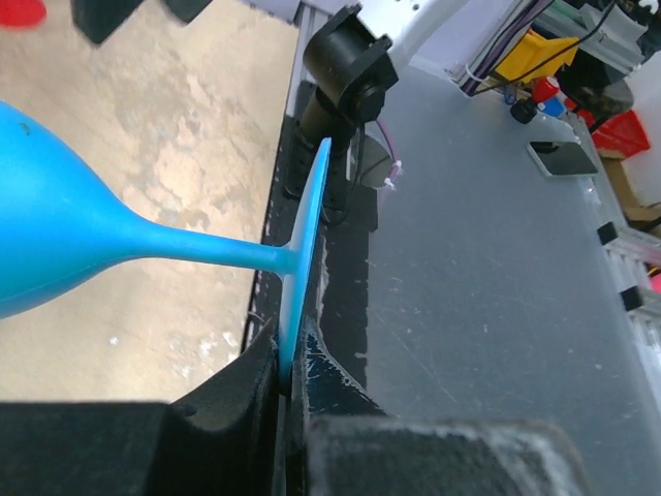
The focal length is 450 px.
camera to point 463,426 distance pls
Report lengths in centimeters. 3.4
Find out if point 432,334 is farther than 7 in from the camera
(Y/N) Y
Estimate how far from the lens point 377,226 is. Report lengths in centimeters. 50.0
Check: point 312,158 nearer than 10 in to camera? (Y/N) N
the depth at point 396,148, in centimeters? 59.1
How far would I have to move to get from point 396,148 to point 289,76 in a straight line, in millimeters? 171
